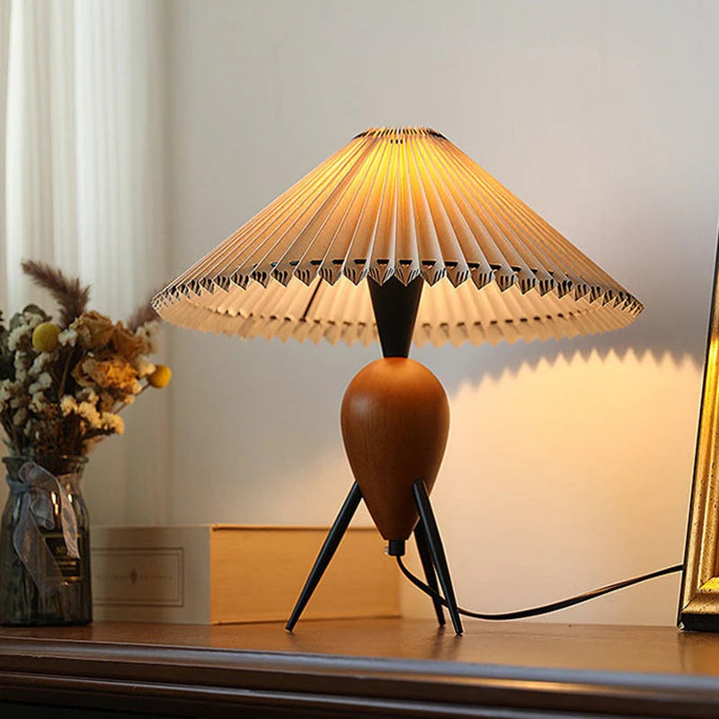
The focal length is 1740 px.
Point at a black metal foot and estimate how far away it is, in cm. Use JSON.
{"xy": [438, 551], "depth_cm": 137.1}
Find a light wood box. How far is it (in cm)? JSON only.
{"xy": [236, 572], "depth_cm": 156.2}
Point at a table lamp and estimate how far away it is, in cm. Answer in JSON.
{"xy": [398, 289], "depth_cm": 143.4}
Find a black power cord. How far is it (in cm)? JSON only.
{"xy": [543, 608], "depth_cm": 146.0}
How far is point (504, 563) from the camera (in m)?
1.632
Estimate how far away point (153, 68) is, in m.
1.931
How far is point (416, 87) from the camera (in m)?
1.738
